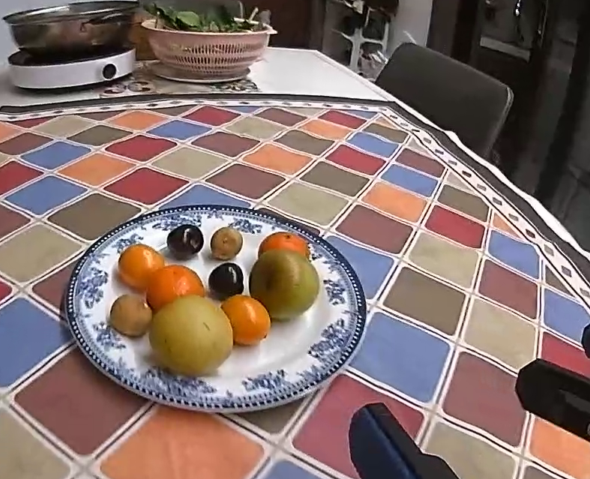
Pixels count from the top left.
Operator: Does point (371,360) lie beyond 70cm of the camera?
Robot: No.
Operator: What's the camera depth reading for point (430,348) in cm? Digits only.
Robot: 33.2
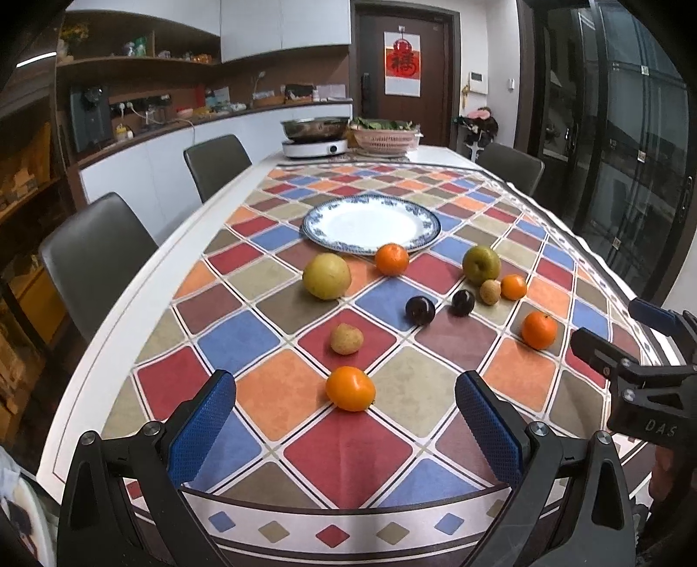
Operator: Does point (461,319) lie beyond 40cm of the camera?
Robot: No.
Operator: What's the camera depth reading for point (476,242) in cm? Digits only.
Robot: 38.4
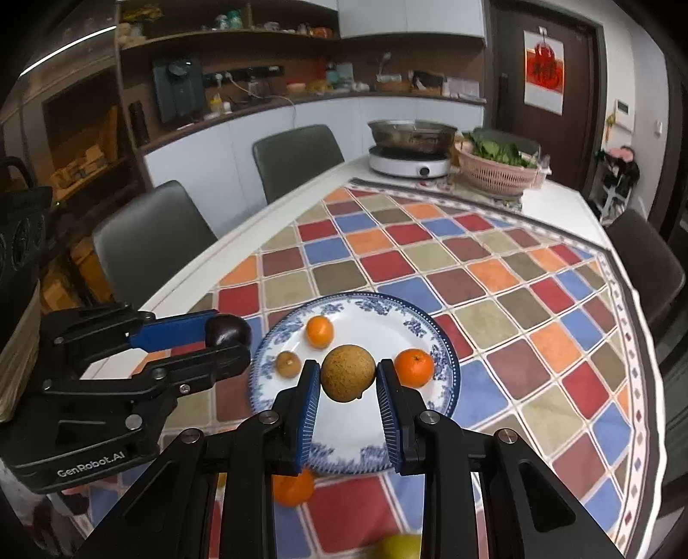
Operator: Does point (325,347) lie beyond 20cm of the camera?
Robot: Yes.
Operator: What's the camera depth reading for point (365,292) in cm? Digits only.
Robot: 33.9
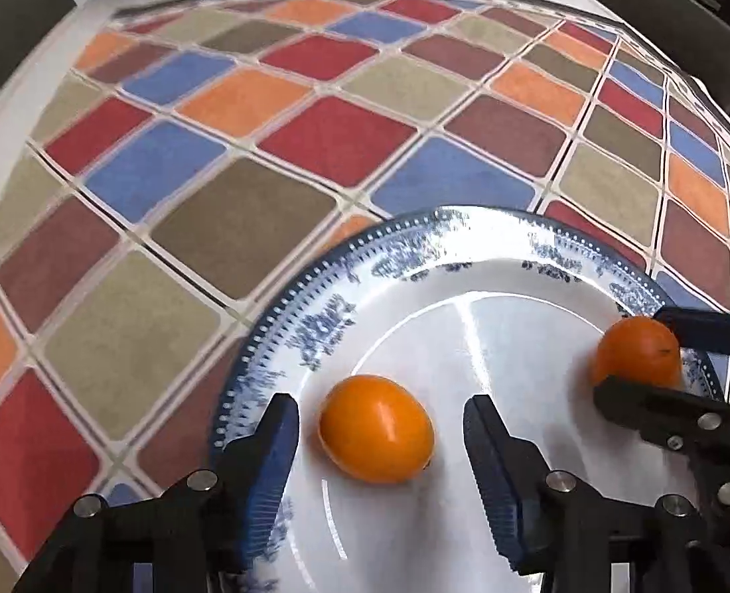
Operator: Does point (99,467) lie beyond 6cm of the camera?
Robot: Yes.
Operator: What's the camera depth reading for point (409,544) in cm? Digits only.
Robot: 11.7
